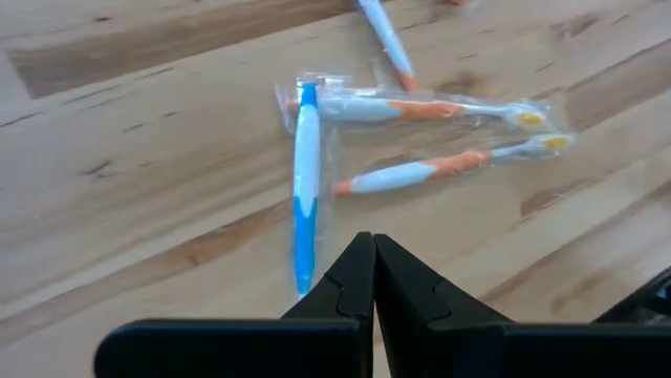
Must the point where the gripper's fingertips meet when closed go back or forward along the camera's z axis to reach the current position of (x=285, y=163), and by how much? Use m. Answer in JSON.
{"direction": "forward", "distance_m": 0.090}

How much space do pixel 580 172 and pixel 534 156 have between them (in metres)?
0.061

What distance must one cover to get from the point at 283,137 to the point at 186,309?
0.114 m

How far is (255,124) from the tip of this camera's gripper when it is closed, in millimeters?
113

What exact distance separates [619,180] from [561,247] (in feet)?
0.292

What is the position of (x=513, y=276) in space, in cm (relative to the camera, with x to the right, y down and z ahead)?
(15.1, 7.3, 29.1)

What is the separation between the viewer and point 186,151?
180 millimetres

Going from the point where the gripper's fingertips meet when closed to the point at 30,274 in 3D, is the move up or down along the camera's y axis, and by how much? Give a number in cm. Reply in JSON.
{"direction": "down", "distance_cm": 2.2}

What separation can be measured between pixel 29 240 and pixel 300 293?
0.466 ft

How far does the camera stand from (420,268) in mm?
77

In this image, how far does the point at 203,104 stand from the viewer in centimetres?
17.9

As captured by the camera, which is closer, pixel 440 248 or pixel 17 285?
pixel 17 285

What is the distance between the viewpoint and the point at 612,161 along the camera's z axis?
0.310m

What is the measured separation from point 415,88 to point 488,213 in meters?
0.116

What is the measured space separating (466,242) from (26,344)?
276mm

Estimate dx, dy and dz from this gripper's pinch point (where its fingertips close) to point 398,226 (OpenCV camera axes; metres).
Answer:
(0.033, 0.005, 0.128)

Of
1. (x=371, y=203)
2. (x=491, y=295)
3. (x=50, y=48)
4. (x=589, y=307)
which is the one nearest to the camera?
(x=50, y=48)

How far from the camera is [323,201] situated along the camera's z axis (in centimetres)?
21.3

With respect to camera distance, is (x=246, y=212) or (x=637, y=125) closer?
(x=246, y=212)

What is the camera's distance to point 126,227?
176 mm

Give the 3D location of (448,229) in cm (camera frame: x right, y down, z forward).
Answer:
(8.3, 2.8, 25.4)

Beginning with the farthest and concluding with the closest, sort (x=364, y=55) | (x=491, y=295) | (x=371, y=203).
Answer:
(x=491, y=295) → (x=371, y=203) → (x=364, y=55)

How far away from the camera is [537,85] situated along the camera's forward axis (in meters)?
0.259

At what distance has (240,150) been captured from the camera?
0.190 metres

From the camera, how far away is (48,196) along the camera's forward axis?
0.162 m

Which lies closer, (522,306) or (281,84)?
(281,84)

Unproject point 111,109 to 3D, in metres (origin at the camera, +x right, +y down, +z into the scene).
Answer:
(-0.110, -0.040, 0.164)
